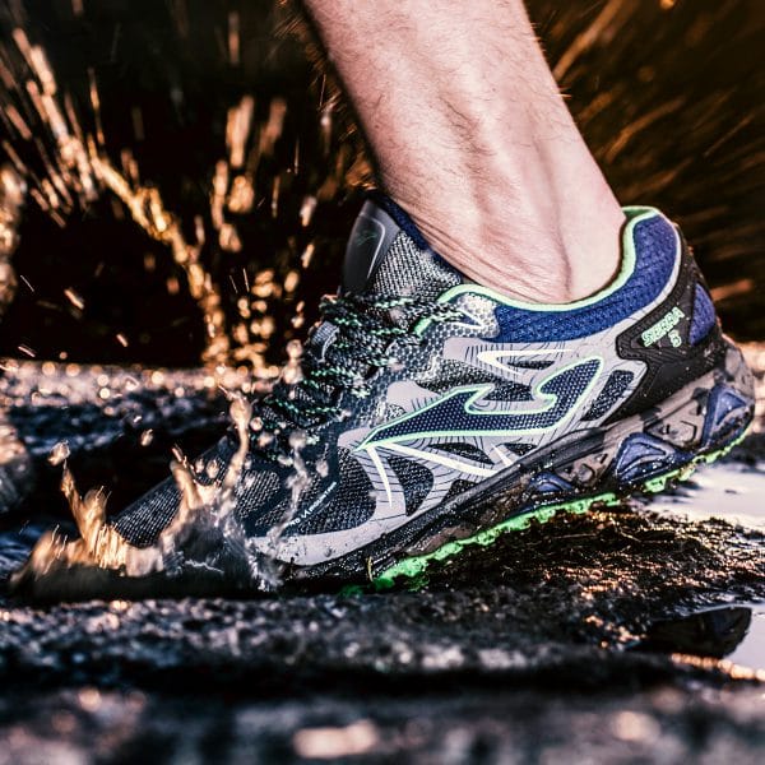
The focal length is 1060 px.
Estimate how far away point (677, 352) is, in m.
0.474
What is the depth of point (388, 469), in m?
0.439
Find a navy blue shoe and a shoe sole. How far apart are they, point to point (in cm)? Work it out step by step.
Navy blue shoe: pixel (466, 409), depth ≈ 44.9 cm
Shoe sole: pixel (580, 471), depth ≈ 46.4 cm
Gap across the image ≈ 5.8 cm
Depth gap = 46.4 − 44.9 = 1.5 cm
Total distance = √(gap across the image² + depth gap²) = √(5.8² + 1.5²) = 6.0 cm
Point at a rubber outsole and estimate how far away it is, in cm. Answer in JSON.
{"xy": [541, 515], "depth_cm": 46.2}
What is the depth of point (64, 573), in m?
0.382
